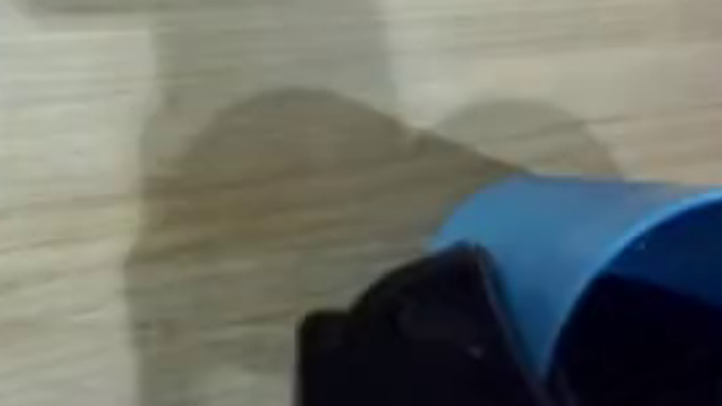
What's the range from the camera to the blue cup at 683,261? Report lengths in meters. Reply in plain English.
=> Measured from the camera, the blue cup at 683,261 is 0.219 m away.
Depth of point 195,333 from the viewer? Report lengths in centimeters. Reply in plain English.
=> In this image, the depth of point 195,333 is roughly 25.2 cm.
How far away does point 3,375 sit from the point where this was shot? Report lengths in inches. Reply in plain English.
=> In this image, the depth of point 3,375 is roughly 9.4 in.
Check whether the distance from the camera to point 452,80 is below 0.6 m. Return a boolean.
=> true
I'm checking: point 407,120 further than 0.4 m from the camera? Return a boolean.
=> false
